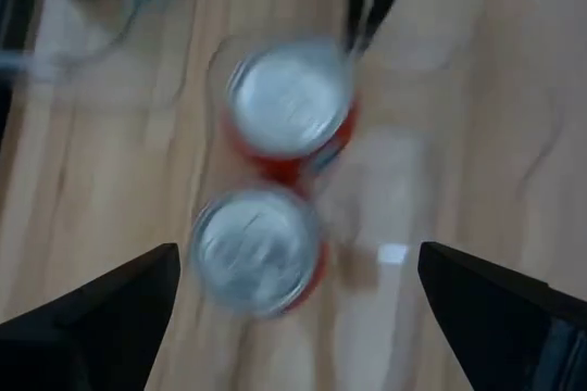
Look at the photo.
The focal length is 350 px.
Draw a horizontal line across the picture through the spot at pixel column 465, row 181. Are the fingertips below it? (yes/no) Yes.
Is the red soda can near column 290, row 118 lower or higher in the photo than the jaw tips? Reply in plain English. In the photo, the red soda can near column 290, row 118 appears higher than the jaw tips.
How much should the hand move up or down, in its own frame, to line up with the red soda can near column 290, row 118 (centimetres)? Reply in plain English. It's 4cm up in the gripper's frame.
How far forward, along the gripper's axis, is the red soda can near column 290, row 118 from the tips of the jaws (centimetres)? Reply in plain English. 6cm more.
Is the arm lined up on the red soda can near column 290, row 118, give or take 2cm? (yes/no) no
